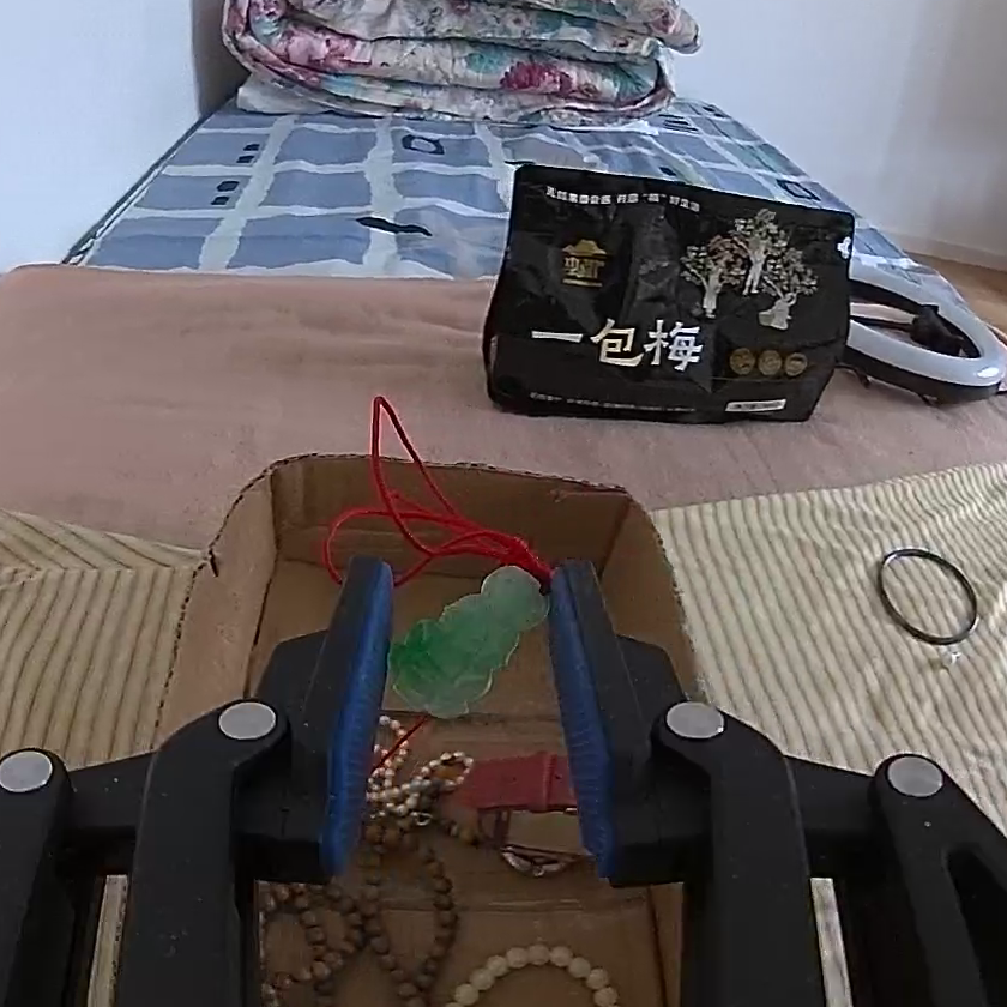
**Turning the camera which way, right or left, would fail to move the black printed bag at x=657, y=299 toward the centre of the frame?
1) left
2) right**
1

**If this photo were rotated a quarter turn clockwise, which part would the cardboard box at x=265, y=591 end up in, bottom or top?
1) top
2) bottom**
1

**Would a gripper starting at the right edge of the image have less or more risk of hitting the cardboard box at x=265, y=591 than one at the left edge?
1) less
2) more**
1

